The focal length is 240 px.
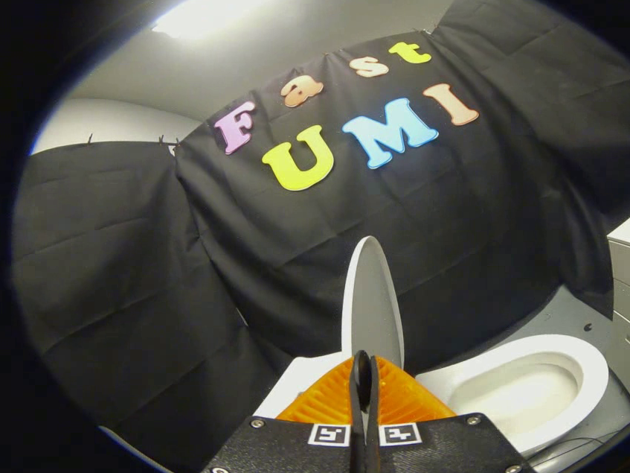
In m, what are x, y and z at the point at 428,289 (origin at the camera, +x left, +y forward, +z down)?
(-0.488, 0.949, 0.261)

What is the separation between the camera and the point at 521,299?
84.5 cm

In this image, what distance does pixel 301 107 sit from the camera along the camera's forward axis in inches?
42.02

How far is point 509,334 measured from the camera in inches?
33.10

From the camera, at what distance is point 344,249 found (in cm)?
102.8

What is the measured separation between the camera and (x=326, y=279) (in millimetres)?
1051

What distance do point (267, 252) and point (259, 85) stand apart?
1090 mm

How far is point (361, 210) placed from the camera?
100.5cm

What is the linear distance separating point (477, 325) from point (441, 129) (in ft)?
3.583

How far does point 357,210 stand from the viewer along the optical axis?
1010 mm

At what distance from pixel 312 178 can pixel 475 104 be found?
92.0cm

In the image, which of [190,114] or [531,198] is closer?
[531,198]

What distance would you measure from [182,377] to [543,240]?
1.761m

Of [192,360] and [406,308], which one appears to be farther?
[406,308]

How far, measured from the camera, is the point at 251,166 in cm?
114.0

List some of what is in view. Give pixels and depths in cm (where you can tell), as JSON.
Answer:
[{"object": "bowl", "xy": [521, 394]}, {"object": "white toilet seat", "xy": [591, 371]}, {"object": "black cloth wall", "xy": [177, 277], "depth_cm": 98.5}, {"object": "white toilet lid", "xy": [373, 300]}]

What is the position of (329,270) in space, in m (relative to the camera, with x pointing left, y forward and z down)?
(-0.059, 1.048, 0.166)
